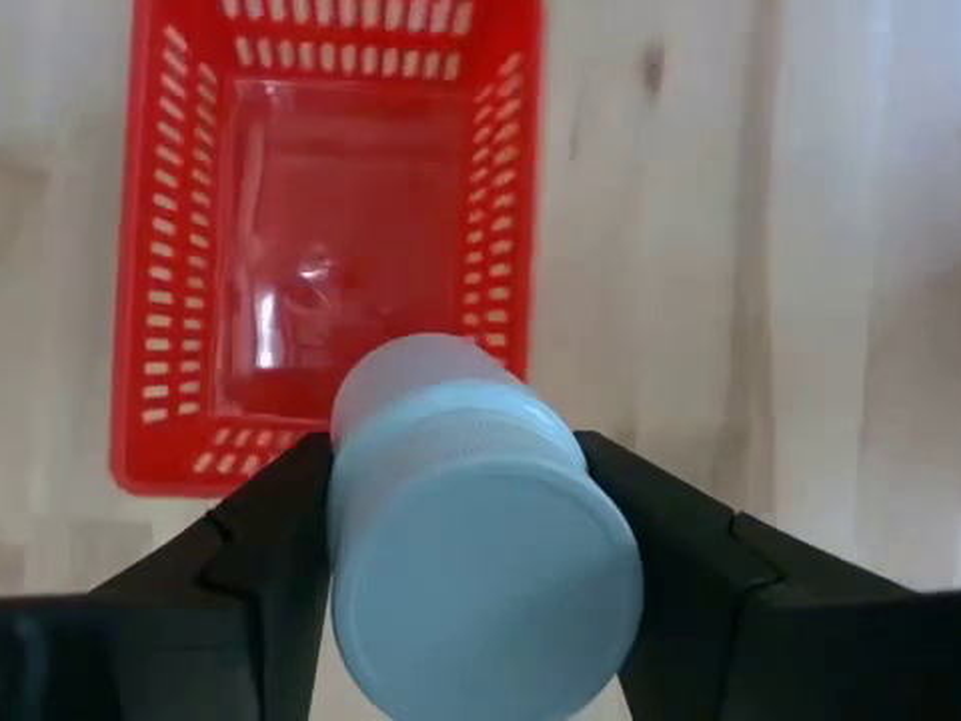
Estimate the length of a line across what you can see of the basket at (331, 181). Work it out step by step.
Real size ≈ 11.2 cm
Opposite edges: (120, 239), (530, 254)
Size in pixels = √((530 − 120)² + (254 − 239)²) = 410 px
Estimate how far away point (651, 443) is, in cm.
24.4
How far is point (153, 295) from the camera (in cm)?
18.6
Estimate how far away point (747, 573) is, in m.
0.061
